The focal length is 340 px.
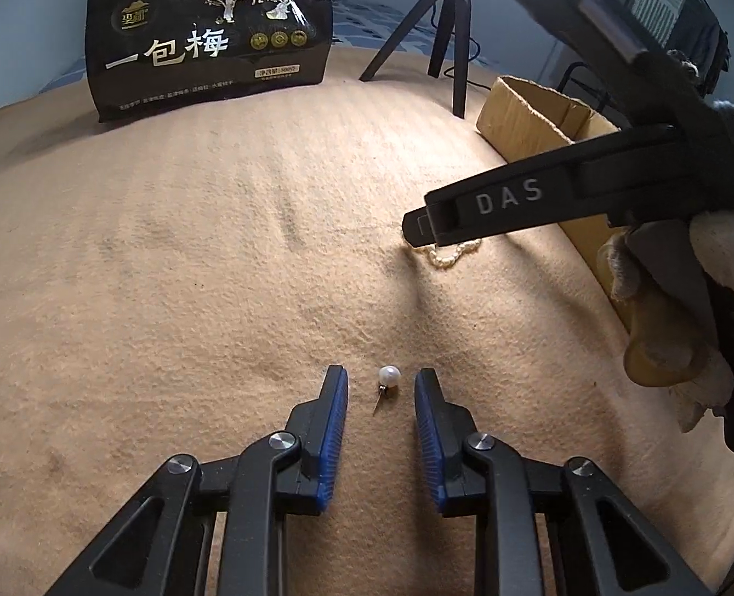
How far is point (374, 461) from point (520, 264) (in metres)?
0.14

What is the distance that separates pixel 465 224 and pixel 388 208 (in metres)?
0.10

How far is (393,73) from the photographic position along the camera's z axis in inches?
14.44

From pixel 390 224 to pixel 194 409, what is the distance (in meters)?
0.14

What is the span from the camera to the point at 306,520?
0.10 metres

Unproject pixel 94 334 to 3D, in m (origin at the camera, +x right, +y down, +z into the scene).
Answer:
(-0.125, 0.017, 0.117)

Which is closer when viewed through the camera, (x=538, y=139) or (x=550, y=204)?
(x=550, y=204)

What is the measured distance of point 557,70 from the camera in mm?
1580

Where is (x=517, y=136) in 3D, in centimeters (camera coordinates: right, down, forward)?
(12.5, -13.6, 24.0)

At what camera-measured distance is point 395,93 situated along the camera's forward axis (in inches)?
12.55

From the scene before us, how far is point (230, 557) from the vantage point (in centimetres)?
4.3

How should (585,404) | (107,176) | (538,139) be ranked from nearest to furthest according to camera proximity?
1. (585,404)
2. (107,176)
3. (538,139)

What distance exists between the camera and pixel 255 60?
242 mm

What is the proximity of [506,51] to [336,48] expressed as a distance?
1.75 m

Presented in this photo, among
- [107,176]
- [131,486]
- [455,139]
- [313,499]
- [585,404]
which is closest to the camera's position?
[313,499]

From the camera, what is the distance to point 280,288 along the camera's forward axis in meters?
0.15

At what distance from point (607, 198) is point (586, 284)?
0.16 m

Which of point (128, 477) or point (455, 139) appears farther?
point (455, 139)

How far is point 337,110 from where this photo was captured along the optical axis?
26.6 centimetres

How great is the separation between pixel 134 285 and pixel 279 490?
4.93 inches

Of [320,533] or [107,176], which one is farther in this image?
[107,176]

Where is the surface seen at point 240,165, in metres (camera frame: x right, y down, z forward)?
(-0.083, -0.086, 0.198)

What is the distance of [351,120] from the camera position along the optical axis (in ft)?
0.84
